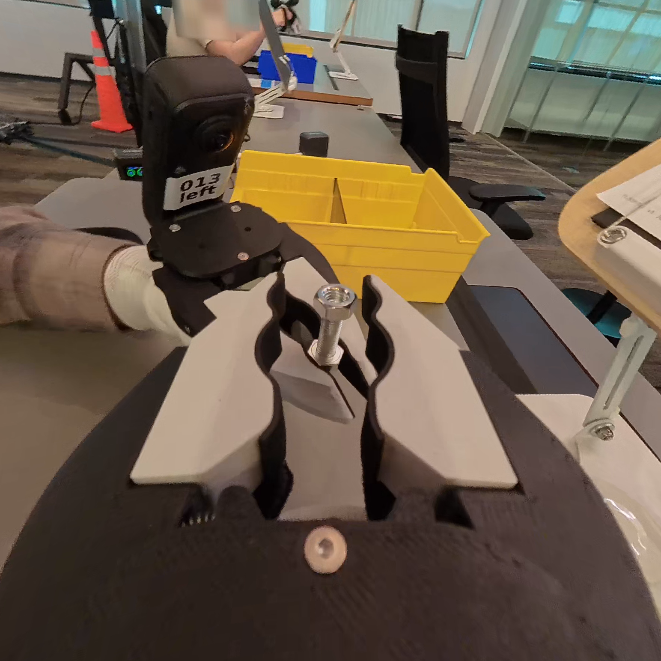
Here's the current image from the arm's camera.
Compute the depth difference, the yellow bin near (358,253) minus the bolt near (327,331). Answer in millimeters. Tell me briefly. It's 210 mm deeper.
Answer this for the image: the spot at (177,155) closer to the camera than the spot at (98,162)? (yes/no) Yes
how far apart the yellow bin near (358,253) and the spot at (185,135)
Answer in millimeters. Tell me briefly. roughly 241 mm
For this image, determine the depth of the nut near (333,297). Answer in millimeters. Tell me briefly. About 150 mm.
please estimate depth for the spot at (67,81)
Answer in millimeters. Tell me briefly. It's roughly 2884 mm from the lens.
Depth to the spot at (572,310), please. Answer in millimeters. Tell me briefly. About 457 mm.
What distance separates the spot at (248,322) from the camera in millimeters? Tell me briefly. That's 103 mm.
